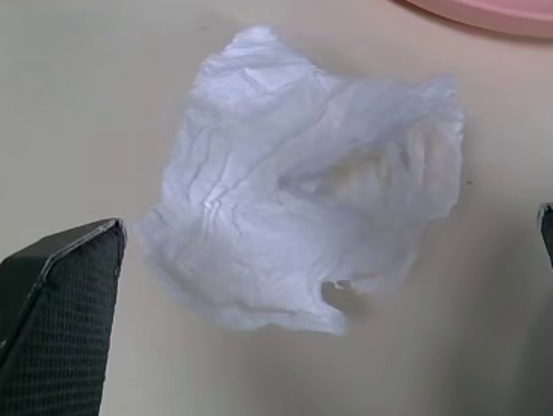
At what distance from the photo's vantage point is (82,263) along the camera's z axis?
82mm

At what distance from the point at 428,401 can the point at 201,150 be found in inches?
3.36

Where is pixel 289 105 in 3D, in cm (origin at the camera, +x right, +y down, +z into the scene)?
(0.3, -2.7, 15.8)

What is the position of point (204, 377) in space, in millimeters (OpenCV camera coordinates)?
(-18, 42, 148)

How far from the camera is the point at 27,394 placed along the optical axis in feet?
0.211

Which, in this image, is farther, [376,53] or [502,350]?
[376,53]

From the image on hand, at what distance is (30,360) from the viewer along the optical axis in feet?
0.214

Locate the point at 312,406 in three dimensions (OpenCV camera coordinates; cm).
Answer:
(0.9, 4.9, 14.9)

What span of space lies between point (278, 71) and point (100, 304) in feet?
0.314

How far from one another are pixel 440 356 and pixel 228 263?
62 mm

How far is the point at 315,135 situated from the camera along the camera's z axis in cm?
15.1

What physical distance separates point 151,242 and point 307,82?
0.060 metres

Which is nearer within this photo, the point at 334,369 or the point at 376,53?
the point at 334,369

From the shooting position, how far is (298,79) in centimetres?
16.3

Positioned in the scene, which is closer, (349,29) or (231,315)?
(231,315)

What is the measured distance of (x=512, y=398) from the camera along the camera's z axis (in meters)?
0.153

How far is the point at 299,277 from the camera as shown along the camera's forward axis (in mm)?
141

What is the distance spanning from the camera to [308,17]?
21.8 cm

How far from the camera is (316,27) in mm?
216
